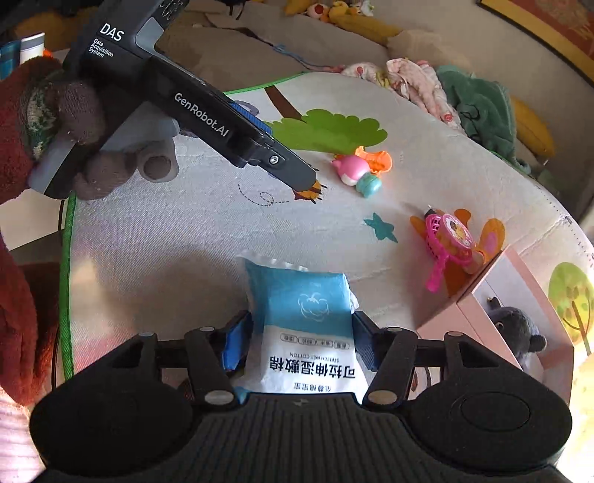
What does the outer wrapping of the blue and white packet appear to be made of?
Thin, flexible plastic film
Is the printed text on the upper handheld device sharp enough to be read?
Yes, the white lettering on the device is clear and legible.
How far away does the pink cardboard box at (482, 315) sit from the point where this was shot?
18.1 centimeters
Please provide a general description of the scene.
A gripper holds a blue and white packet above a pale play mat decorated with colourful pictures. Small toys and a pink box lie on the mat, while another handheld device, held by a gloved hand, reaches in from the left. Fabrics and soft items are piled in the background.
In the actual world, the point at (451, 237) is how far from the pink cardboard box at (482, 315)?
13.3 centimeters
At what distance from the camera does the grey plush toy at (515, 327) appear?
19.9 centimeters
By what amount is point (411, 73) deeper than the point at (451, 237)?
42.5 centimeters
